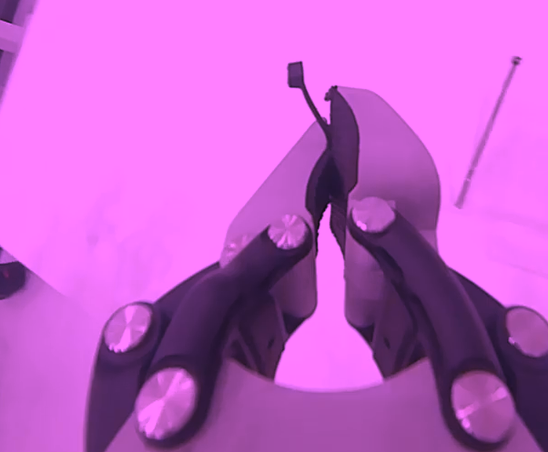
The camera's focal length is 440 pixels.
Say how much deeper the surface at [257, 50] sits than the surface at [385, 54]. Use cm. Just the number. 7.6
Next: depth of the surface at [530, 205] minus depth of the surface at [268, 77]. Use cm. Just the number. -12.1
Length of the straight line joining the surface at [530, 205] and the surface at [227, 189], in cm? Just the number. 24.3
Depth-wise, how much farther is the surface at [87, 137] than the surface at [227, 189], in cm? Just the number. 14.0
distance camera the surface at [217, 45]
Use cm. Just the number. 38.8
